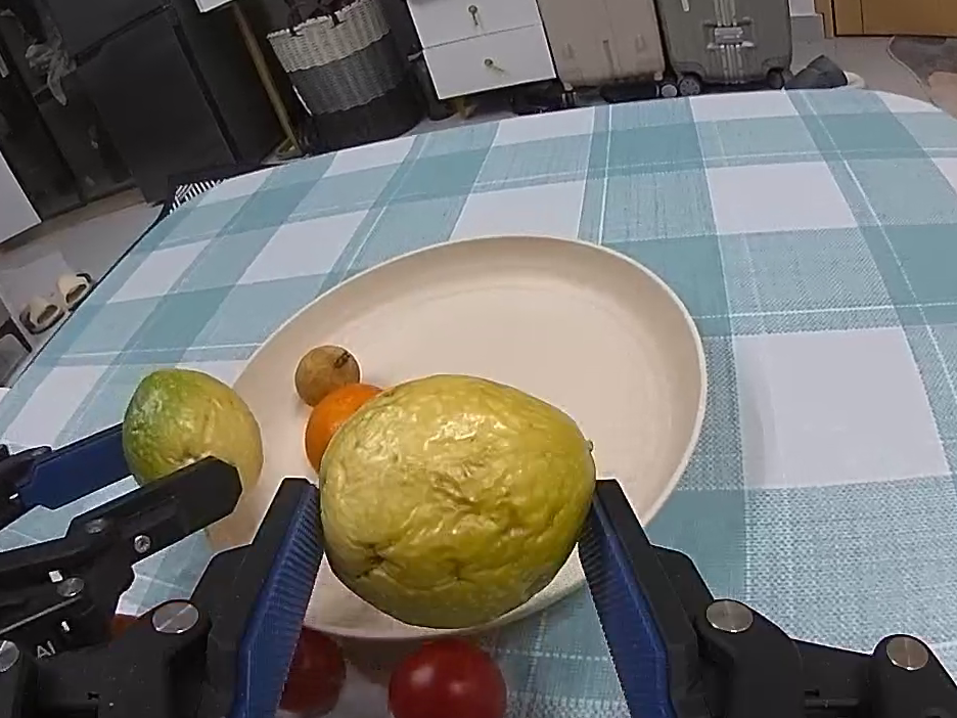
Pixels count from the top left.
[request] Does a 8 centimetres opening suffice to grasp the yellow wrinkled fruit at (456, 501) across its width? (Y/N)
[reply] Y.
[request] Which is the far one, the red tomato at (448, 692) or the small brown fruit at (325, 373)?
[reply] Probably the small brown fruit.
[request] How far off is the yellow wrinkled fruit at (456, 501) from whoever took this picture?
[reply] Approximately 9.2 centimetres.
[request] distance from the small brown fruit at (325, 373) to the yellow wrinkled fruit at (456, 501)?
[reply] ~17.6 centimetres
